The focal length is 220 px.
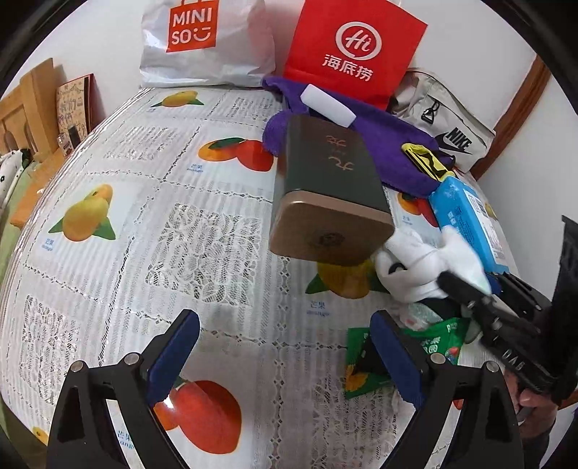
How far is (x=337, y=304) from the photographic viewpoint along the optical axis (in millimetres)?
164

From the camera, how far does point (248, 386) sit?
118 mm

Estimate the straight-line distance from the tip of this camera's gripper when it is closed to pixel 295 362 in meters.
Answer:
0.040

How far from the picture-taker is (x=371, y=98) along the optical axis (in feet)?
1.148

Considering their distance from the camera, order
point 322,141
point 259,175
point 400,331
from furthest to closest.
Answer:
point 259,175, point 322,141, point 400,331

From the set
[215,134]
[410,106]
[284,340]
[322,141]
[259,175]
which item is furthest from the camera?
[410,106]

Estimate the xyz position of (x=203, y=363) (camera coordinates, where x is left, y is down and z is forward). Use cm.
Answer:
(5.1, 7.1, 11.8)

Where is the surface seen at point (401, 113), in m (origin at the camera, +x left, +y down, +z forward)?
(-0.267, -0.317, 0.389)

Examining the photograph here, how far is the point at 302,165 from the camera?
0.460ft

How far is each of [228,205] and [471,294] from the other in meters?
0.212

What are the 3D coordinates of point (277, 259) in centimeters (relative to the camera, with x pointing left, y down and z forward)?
(0.6, 0.7, 17.0)

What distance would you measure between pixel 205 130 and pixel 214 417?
0.937 ft

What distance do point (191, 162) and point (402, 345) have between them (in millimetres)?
229

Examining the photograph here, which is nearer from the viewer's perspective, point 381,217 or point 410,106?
point 381,217

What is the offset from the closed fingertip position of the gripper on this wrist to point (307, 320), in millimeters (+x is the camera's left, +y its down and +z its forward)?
(-16, 15, 21)

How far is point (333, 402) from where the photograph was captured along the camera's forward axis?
12.5 cm

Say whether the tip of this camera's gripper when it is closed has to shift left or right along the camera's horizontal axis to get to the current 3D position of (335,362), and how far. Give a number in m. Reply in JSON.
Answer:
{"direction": "right", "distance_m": 0.035}

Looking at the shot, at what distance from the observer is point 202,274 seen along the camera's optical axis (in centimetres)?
14.8

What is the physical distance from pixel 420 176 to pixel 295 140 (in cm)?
19.1

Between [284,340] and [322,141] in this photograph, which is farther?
[322,141]

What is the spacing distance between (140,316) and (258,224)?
0.117m

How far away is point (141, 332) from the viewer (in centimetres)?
11.6

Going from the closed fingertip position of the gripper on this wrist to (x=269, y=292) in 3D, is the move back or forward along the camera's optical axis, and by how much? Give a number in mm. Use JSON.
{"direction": "forward", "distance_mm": 24}

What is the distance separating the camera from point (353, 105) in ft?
1.106

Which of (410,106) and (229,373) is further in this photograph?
(410,106)

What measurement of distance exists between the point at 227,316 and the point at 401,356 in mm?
107

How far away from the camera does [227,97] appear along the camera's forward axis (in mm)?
290
